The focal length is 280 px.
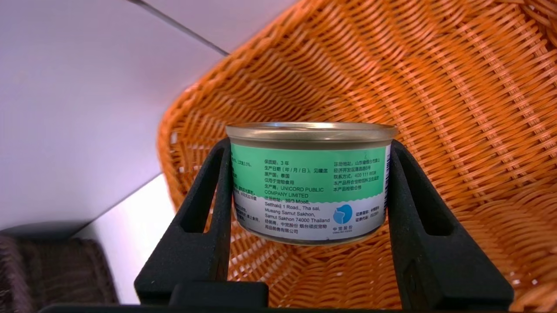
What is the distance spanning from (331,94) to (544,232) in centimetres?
15.7

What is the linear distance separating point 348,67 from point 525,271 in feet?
0.521

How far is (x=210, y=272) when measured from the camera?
0.071 m

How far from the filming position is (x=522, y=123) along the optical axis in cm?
17.9

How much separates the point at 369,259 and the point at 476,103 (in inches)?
5.20

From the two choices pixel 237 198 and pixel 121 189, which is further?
pixel 121 189

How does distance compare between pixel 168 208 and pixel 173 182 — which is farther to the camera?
pixel 168 208

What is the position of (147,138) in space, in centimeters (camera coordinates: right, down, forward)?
(-11.8, -1.8, 25.0)

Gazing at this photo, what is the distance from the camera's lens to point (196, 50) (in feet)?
0.579

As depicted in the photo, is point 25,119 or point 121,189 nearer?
point 25,119

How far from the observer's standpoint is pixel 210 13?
0.510 feet

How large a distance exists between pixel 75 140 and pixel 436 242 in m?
0.239

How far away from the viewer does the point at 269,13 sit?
0.565ft

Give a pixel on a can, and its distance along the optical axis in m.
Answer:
[309,182], 0.092 m

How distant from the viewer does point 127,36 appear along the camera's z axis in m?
0.148

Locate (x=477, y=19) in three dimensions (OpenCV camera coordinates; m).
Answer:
(0.134, -0.095, 0.191)

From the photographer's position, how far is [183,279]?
0.068 meters

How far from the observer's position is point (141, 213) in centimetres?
35.2
